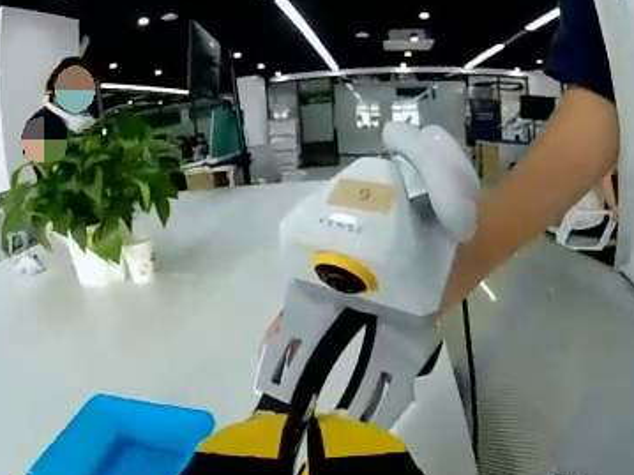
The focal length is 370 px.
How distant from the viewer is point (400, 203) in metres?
0.137

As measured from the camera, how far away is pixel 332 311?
18.7cm

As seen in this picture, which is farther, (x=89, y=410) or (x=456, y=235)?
(x=89, y=410)

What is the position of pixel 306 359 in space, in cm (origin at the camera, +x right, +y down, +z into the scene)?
(-0.5, 6.1, 18.0)

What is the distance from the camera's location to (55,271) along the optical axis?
0.748 meters

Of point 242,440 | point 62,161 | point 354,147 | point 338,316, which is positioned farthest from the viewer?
point 354,147

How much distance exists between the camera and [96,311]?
535 millimetres

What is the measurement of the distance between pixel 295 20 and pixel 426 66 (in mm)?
2086

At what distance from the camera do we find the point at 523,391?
10.46 inches

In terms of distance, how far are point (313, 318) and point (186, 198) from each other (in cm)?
155.2

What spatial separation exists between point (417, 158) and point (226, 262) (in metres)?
0.644

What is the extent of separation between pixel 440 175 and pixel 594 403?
0.722ft

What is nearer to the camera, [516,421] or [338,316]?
[338,316]

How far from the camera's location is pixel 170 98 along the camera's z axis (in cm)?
490.8

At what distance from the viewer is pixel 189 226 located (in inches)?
42.47

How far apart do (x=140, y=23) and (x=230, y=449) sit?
185.71 inches

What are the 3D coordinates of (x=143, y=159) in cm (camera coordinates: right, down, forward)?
(-30.6, -14.1, 60.5)

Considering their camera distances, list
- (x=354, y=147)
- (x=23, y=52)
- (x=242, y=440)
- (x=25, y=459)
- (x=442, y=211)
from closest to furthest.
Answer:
1. (x=242, y=440)
2. (x=442, y=211)
3. (x=25, y=459)
4. (x=23, y=52)
5. (x=354, y=147)

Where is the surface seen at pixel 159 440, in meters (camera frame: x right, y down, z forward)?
(-0.130, 0.170, 0.259)

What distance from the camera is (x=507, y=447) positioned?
24.2 cm

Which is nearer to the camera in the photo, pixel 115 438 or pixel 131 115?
pixel 115 438

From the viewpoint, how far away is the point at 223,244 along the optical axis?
34.06 inches

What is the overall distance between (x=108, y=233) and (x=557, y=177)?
0.627m
